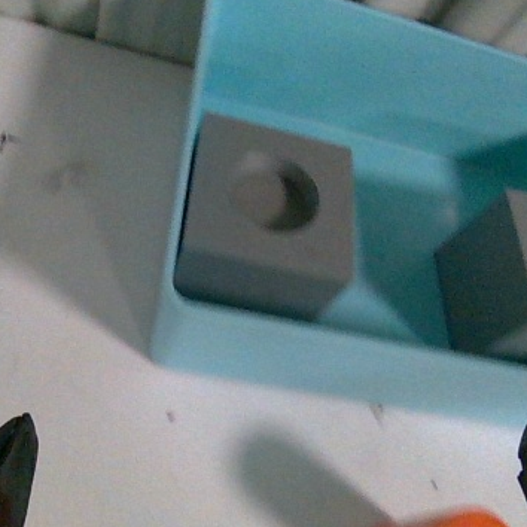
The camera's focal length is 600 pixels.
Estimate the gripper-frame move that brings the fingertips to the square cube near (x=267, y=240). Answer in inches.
0.7 to the right; 2.1 down; 7.6 forward
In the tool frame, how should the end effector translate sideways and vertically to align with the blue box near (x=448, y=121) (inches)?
6.6 to the right; 1.5 down
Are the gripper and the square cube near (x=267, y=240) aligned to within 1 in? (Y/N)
N.
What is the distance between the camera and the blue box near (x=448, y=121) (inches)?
17.4
